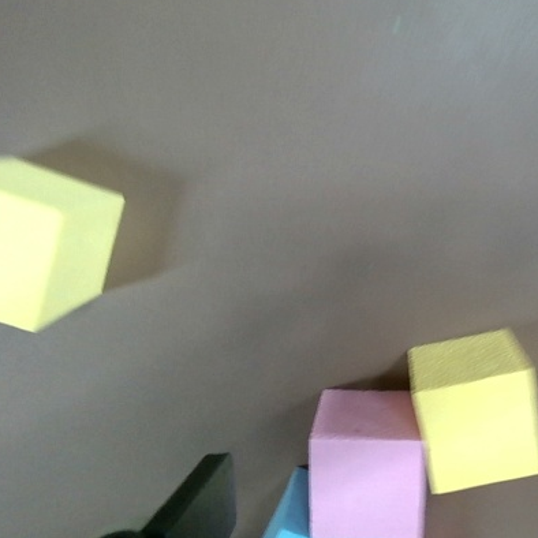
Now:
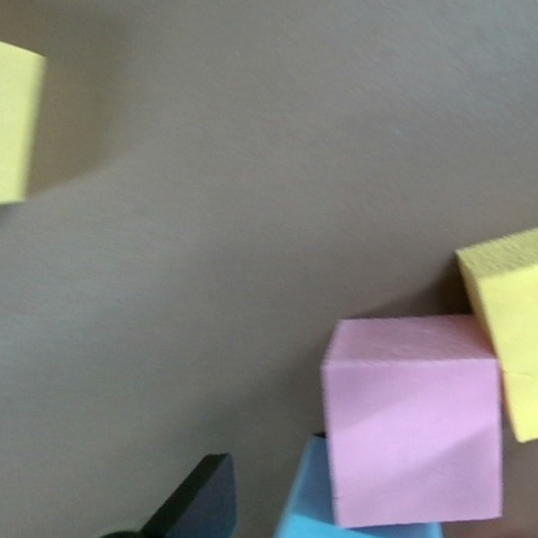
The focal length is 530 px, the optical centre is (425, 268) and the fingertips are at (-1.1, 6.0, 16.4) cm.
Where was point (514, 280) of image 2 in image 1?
[438, 393]
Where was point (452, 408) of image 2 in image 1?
[392, 471]
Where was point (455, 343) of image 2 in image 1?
[399, 422]
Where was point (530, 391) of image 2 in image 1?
[444, 462]
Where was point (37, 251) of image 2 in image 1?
[111, 329]
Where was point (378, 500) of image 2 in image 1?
[340, 524]
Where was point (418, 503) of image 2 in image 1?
[366, 528]
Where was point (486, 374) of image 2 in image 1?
[415, 451]
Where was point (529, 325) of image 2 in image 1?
[446, 422]
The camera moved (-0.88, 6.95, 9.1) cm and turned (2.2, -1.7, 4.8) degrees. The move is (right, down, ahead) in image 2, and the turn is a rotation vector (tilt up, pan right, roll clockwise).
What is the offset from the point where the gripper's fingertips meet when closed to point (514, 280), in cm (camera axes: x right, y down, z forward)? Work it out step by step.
Match in image 1: (438, 393)
Lens distortion: small
With the camera's turn undone = (438, 393) rotated by (-2.2, 1.7, -4.8) degrees = (465, 413)
Disparity in y = 413 - 280 = 133 px
Pixels from centre = 413 - 268 = 145 px
Depth = (focal length * move down - pixels from centre * move ahead) / disparity = (530 * 6.95 - 145 * 9.1) / 133 = (3683.5 - 1319.5) / 133 = 2364 / 133 = 17.8 cm
Right of the camera = (x - centre x) * depth / focal length = (514 - 425) * 17.8 / 530 = 3.0 cm
Down from the camera = (y - centre y) * depth / focal length = (280 - 268) * 17.8 / 530 = 0.4 cm
Offset = (right, down, depth) - fingertips = (3.0, 0.4, 17.8) - (-1.1, 6.0, 16.4) = (4.1, -5.6, 1.4) cm
Between the fingers? no
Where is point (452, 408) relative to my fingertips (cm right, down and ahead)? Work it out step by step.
Match in image 1: (392, 471)
Lens distortion: small
With the camera's turn undone = (392, 471) rotated by (-2.2, 1.7, -4.8) degrees = (426, 496)
Disparity in y = 496 - 408 = 88 px
Pixels from centre = 496 - 268 = 228 px
Depth = (focal length * move down - pixels from centre * move ahead) / disparity = (530 * 6.95 - 228 * 9.1) / 88 = (3683.5 - 2074.8) / 88 = 1608.7 / 88 = 18.3 cm
Right of the camera = (x - centre x) * depth / focal length = (452 - 425) * 18.3 / 530 = 0.9 cm
Down from the camera = (y - centre y) * depth / focal length = (408 - 268) * 18.3 / 530 = 4.8 cm
Offset = (right, down, depth) - fingertips = (0.9, 4.8, 18.3) - (-1.1, 6.0, 16.4) = (2.0, -1.2, 1.9) cm
Between the fingers? no
